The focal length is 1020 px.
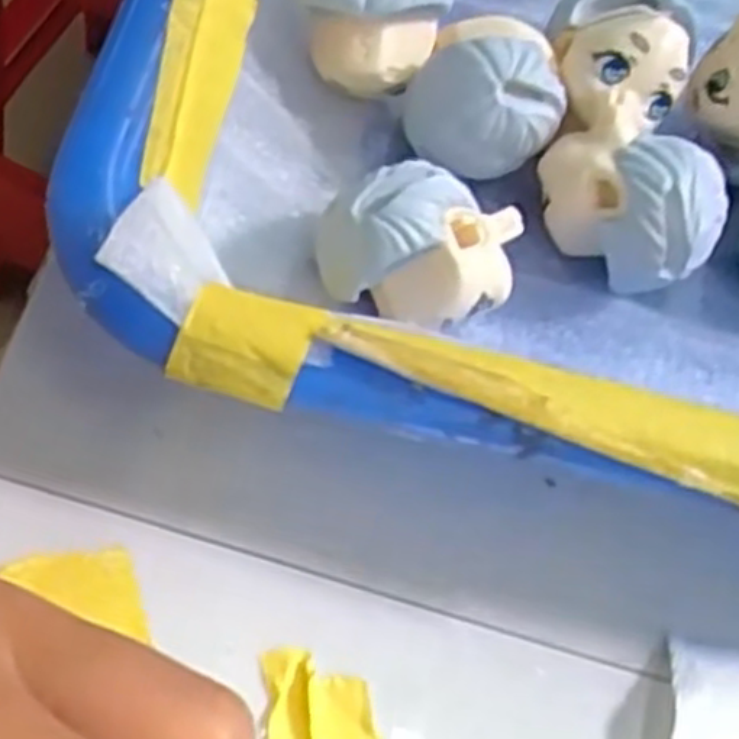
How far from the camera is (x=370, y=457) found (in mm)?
133

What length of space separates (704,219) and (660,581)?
5.2 cm

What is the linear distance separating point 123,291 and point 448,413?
0.042 m

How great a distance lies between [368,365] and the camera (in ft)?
0.406

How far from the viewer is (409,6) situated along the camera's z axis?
15.1 cm

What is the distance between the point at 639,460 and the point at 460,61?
0.219 ft

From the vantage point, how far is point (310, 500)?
0.138 metres

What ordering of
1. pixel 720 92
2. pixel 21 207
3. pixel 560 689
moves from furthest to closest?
pixel 21 207, pixel 720 92, pixel 560 689

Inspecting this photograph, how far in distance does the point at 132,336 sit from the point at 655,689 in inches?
3.41

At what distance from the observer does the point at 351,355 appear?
4.85 inches

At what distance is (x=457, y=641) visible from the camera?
0.475 ft

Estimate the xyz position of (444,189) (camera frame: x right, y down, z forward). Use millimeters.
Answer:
(10, -25, 142)

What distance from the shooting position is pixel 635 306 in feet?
0.552

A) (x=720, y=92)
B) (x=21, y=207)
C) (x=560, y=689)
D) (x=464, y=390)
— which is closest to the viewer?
(x=464, y=390)

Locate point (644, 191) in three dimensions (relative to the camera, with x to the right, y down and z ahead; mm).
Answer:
(38, -25, 152)

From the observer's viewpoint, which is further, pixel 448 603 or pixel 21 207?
pixel 21 207

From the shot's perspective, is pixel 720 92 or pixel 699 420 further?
pixel 720 92

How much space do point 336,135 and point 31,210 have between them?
71.8cm

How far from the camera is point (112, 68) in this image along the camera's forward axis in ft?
0.452

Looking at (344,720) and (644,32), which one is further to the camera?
(644,32)

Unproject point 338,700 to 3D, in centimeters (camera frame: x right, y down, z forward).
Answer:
(-0.5, 4.4, 13.7)

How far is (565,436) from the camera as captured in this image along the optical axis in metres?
0.125

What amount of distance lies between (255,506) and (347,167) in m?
0.061
